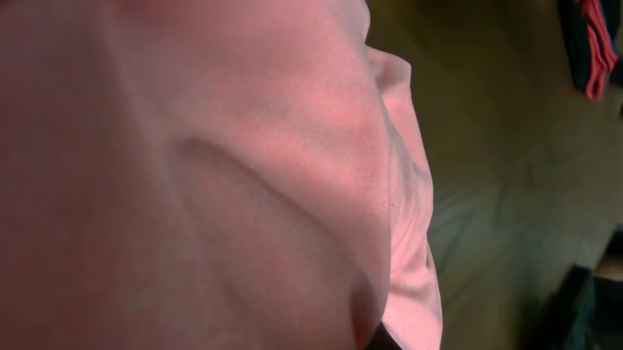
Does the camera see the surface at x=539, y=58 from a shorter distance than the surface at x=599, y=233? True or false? true
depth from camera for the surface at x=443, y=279 26.2 cm
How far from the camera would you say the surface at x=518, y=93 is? 35.7 cm
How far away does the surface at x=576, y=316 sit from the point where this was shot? 40.4 cm
